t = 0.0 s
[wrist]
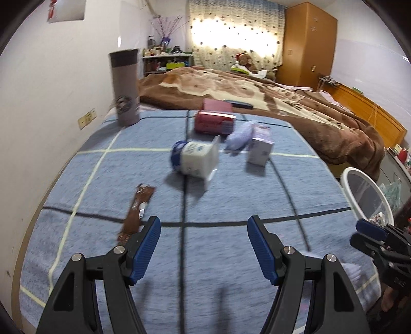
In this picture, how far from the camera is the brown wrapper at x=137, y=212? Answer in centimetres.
18.1

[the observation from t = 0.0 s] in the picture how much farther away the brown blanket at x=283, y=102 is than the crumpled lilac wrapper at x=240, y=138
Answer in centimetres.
49.5

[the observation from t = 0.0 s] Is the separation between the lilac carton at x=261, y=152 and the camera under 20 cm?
No.

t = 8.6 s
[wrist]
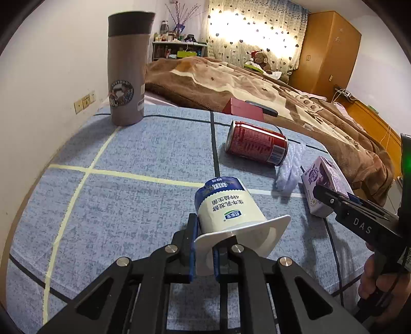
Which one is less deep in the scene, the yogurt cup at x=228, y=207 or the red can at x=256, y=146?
yogurt cup

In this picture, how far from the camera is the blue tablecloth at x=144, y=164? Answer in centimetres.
18.6

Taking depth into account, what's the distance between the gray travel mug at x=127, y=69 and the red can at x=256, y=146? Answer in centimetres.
21.7

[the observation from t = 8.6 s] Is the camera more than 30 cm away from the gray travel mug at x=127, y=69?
No.

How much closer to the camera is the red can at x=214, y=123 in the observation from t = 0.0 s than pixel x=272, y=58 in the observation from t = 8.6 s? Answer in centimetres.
141.8

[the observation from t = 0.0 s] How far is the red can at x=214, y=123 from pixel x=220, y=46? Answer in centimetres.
246.0

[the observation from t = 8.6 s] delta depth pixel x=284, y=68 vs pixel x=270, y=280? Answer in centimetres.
169.4

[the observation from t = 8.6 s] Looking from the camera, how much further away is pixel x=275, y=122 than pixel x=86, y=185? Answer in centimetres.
33.9

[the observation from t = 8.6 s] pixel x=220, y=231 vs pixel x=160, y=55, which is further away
pixel x=160, y=55

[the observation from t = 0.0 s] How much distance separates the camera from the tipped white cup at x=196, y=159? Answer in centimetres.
20.4

